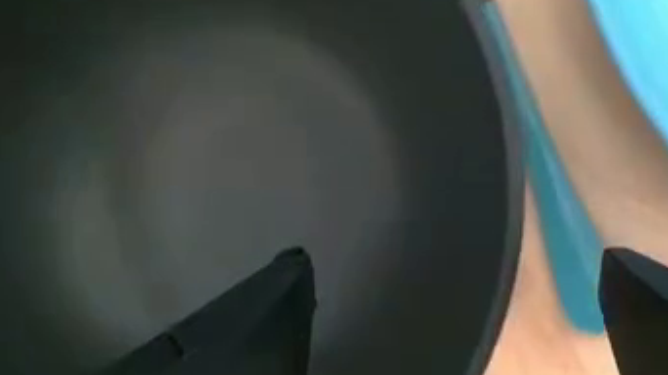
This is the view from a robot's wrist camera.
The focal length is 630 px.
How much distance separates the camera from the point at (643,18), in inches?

about 5.8 inches

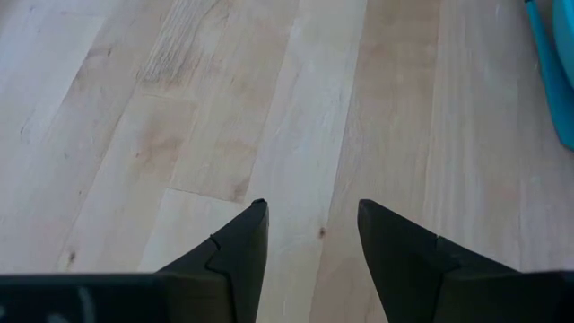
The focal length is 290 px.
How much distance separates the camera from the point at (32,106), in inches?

about 7.6 inches

